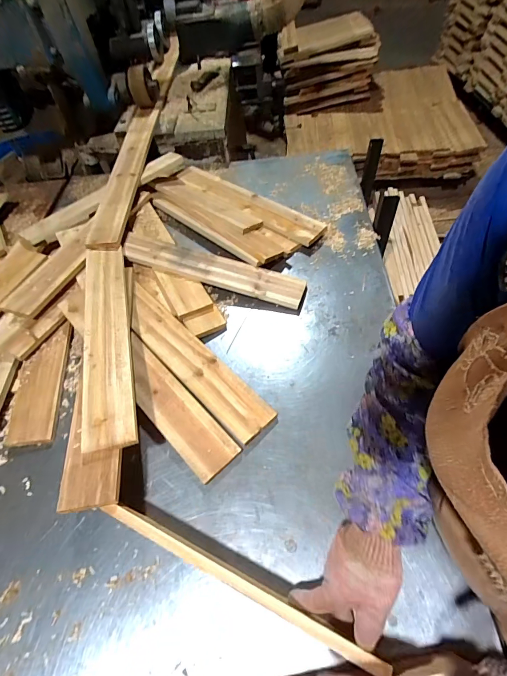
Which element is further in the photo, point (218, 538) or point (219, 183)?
point (219, 183)

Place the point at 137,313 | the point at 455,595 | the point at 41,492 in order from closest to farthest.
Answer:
the point at 455,595
the point at 41,492
the point at 137,313

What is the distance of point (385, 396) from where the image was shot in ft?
1.240

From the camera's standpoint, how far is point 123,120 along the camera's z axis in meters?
1.050

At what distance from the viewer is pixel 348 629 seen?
0.416 m

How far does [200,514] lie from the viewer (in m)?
0.529

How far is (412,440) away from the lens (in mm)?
372

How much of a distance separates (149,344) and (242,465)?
29.2cm

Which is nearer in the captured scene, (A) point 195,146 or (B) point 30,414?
(B) point 30,414

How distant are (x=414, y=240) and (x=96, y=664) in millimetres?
1133

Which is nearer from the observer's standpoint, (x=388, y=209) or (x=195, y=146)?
(x=388, y=209)

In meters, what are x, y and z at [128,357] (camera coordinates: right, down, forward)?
(-0.217, 0.034, 0.593)

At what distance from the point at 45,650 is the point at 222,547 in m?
0.253

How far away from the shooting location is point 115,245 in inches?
30.52

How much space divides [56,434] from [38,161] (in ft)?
4.168

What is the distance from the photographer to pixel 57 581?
48.7 centimetres

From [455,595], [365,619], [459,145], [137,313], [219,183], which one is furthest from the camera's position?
[459,145]

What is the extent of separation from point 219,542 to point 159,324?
1.329 ft

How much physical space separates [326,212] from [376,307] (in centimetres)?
33.8

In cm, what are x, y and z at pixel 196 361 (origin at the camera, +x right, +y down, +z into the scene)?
(-10.9, 4.5, 65.0)

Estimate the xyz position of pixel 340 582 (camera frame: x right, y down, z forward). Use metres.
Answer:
(0.097, 0.273, 0.382)

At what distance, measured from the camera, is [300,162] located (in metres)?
1.053

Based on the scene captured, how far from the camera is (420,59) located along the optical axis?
208.4cm
